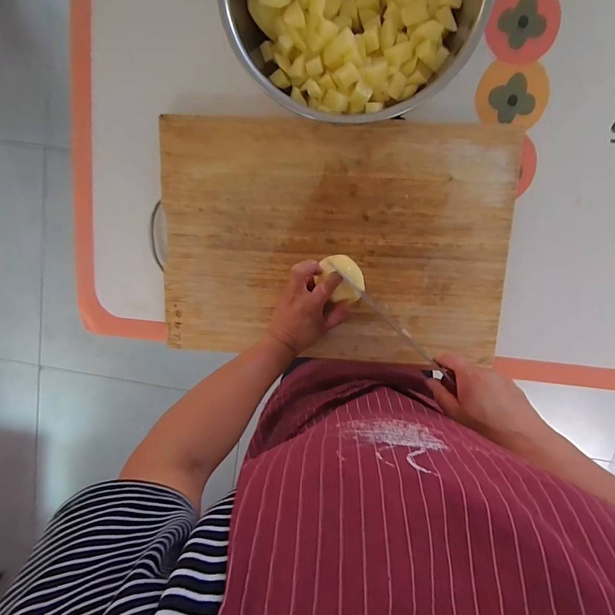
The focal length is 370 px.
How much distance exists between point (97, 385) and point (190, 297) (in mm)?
1130

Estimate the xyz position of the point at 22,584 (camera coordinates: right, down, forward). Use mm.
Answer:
(-155, 150, 200)

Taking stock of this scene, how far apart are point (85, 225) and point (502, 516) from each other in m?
0.633

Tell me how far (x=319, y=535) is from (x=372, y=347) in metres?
0.389

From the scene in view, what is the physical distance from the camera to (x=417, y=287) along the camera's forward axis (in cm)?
54.2

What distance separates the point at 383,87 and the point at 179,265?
37.4 centimetres

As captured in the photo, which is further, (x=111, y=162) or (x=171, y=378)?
(x=171, y=378)

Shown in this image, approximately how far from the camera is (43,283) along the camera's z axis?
4.726 ft

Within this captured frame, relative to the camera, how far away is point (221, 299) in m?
0.562

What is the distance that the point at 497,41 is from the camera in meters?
0.504

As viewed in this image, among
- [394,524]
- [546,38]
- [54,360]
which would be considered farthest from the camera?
[54,360]

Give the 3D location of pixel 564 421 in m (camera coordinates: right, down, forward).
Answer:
(0.995, 0.441, 1.425)

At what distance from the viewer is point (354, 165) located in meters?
0.518

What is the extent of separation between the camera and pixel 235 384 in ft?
1.382

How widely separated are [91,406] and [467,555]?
159.3 cm

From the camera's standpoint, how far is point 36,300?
1455 millimetres

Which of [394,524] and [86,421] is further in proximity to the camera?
[86,421]

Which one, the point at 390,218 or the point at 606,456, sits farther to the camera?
the point at 606,456

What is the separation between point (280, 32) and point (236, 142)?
142mm

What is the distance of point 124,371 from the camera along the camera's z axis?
1.454m

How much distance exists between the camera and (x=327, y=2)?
47.4 cm

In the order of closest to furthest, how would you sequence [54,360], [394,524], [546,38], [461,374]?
[394,524], [461,374], [546,38], [54,360]

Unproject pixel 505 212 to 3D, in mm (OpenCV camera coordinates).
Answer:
(276, -132, 513)
